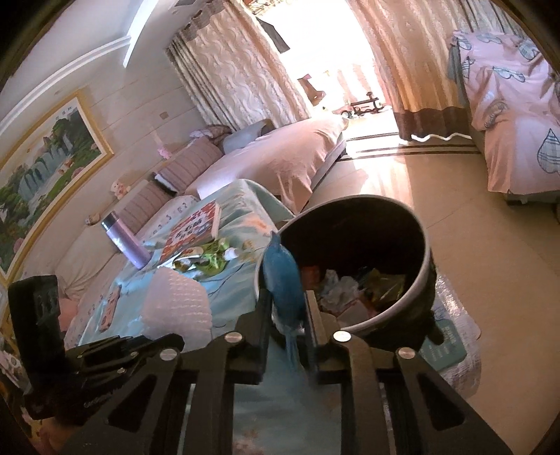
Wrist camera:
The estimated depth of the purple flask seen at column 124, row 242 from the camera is 19.7 inches.
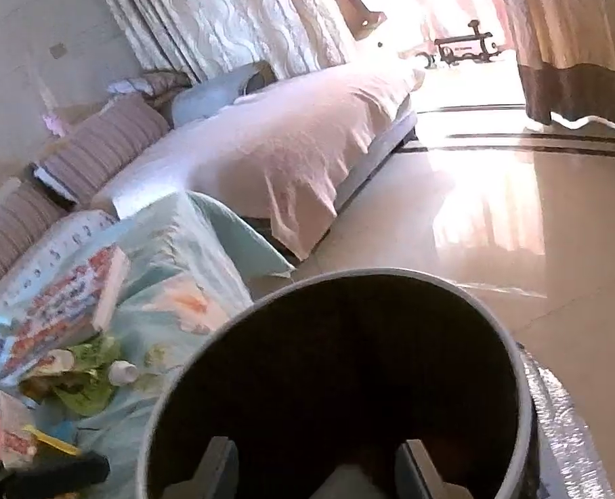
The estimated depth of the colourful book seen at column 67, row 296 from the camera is 17.3 inches.
